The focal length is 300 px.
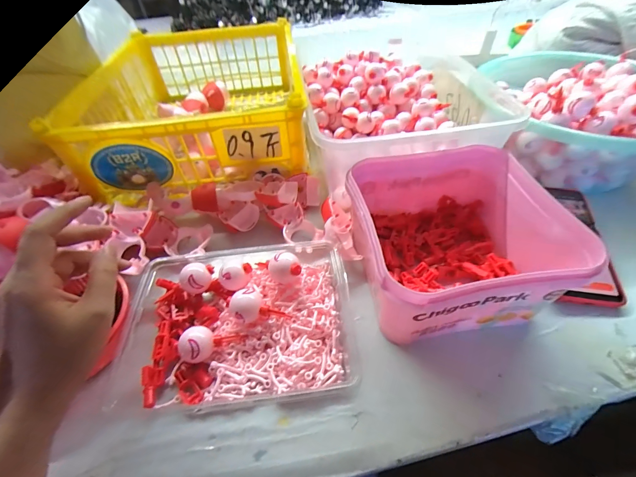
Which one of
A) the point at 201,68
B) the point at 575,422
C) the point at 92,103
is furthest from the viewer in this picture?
the point at 201,68

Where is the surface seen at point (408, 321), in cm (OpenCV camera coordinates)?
(8.1, 7.4, 27.0)

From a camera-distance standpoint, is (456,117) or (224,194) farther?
(456,117)

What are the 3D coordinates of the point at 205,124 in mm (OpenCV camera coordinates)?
(-147, -149, 393)

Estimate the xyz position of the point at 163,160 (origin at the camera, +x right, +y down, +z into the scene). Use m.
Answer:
(-0.223, -0.112, 0.433)

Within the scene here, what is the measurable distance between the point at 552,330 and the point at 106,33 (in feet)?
3.43

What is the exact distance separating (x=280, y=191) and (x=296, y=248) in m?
0.10

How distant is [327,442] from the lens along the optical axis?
0.866 feet

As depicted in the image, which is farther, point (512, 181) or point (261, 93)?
point (261, 93)

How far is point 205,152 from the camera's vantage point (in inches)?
16.78

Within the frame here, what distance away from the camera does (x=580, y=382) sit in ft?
0.93

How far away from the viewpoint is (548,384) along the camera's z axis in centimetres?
28.5

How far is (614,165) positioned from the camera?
399 mm

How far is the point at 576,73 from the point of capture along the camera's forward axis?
1.709 ft

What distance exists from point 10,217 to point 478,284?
0.51 metres

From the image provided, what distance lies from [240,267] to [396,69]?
1.610 ft

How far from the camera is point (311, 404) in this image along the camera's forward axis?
281mm

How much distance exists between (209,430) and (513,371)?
29.5 centimetres

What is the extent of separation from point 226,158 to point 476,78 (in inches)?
15.87

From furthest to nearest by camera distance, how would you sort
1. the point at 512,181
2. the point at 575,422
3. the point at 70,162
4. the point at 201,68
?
the point at 201,68 → the point at 70,162 → the point at 512,181 → the point at 575,422

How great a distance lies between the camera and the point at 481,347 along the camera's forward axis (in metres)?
0.31

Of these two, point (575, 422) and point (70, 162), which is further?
point (70, 162)

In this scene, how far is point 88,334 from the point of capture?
221 millimetres
